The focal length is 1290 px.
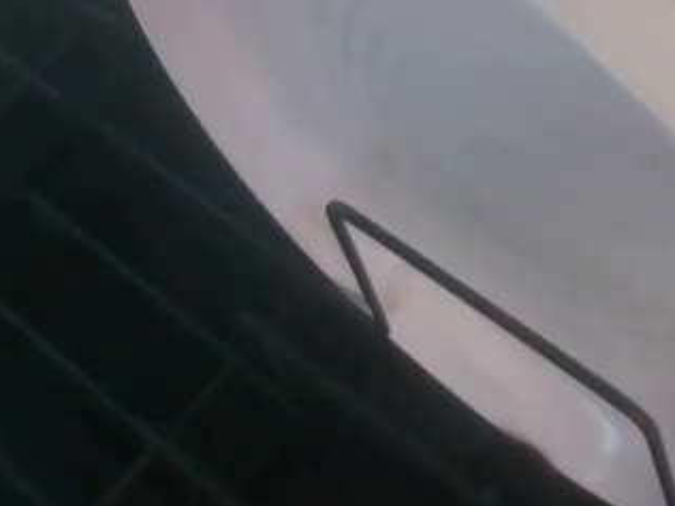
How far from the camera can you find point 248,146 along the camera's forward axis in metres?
0.325

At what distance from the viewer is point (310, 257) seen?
0.338 m

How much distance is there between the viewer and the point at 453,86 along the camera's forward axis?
0.831 ft

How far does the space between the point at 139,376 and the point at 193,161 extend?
6.6 cm

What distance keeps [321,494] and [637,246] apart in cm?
12.4

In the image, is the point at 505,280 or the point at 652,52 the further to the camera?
the point at 505,280

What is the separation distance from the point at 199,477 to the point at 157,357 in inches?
1.47

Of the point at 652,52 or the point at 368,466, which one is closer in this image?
the point at 652,52

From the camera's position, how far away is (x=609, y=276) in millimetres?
261

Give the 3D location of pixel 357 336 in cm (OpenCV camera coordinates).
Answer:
(0.5, 2.2, 34.4)

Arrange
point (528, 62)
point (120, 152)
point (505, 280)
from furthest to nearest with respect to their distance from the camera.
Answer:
point (120, 152), point (505, 280), point (528, 62)

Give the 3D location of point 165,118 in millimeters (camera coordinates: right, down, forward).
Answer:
(-51, -40, 388)

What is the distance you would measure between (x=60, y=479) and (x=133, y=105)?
115 mm

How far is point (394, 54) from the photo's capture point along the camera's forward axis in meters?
0.261

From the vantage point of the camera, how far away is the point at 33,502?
0.347 m

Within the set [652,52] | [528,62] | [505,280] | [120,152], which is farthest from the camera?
[120,152]

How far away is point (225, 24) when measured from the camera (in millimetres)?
293

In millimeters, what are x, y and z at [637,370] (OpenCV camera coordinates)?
(65, 25, 277)

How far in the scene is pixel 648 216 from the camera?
0.233 metres

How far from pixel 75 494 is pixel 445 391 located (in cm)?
10.2

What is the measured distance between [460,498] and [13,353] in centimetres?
13.7

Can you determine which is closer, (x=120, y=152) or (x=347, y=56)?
(x=347, y=56)

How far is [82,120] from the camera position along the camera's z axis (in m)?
0.399
